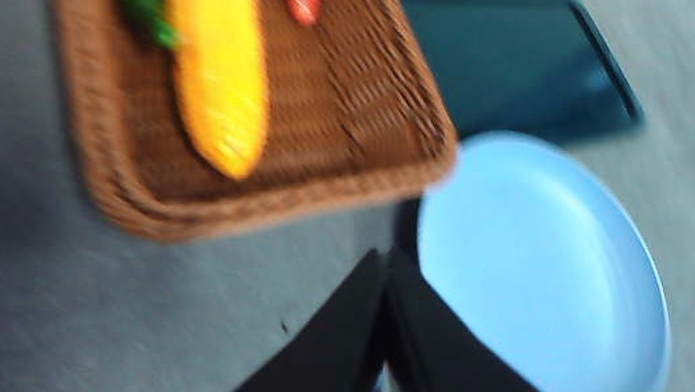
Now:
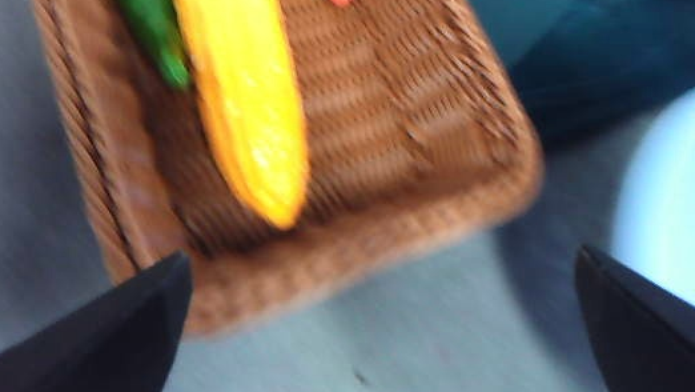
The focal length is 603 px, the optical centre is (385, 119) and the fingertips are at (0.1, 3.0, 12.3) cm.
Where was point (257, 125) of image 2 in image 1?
[228, 92]
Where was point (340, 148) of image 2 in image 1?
[289, 135]
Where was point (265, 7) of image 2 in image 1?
[247, 4]
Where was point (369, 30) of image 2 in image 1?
[325, 47]
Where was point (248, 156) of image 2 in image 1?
[216, 116]
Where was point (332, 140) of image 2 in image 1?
[283, 128]
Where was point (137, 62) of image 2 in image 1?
[122, 37]
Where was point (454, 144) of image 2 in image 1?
[388, 142]
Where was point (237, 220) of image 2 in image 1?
[191, 177]
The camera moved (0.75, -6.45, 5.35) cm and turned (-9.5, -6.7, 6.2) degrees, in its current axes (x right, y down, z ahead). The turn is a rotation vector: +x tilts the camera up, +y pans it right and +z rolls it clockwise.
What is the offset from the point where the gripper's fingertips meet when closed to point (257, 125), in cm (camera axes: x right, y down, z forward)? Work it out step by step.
Match in image 1: (228, 92)
Lens distortion: small
With the camera's turn undone = (228, 92) rotated by (9.5, 6.7, -6.2) degrees = (292, 6)
Parallax in y = 6 - 125 = -119 px
Pixels from centre = 6 - 119 = -113 px
Depth = (focal length * move down - pixels from centre * move ahead) / parallax = (603 * (-6.45) - (-113) * 5.35) / (-119) = (-3889.35 - (-604.55)) / (-119) = -3284.8 / (-119) = 27.6 cm
Right of the camera = (x - centre x) * depth / focal length = (257 - 385) * 27.6 / 603 = -5.9 cm
Down from the camera = (y - centre y) * depth / focal length = (125 - 119) * 27.6 / 603 = 0.3 cm
From the fingertips = (right, down, depth) - fingertips = (-5.9, 0.3, 27.6) - (0.1, 3.0, 12.3) = (-6.0, -2.7, 15.3) cm
Would closing now pinch that exact spot? no
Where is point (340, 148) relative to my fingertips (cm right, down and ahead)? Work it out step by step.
Match in image 1: (289, 135)
Lens distortion: small
With the camera's turn undone = (289, 135) rotated by (9.5, 6.7, -6.2) degrees = (357, 41)
Parallax in y = 41 - 148 = -107 px
Pixels from centre = 41 - 119 = -78 px
Depth = (focal length * move down - pixels from centre * move ahead) / parallax = (603 * (-6.45) - (-78) * 5.35) / (-107) = (-3889.35 - (-417.3)) / (-107) = -3472.05 / (-107) = 32.4 cm
Right of the camera = (x - centre x) * depth / focal length = (340 - 385) * 32.4 / 603 = -2.4 cm
Down from the camera = (y - centre y) * depth / focal length = (148 - 119) * 32.4 / 603 = 1.6 cm
From the fingertips = (right, down, depth) - fingertips = (-2.4, 1.6, 32.4) - (0.1, 3.0, 12.3) = (-2.5, -1.4, 20.1) cm
Would closing now pinch that exact spot? no
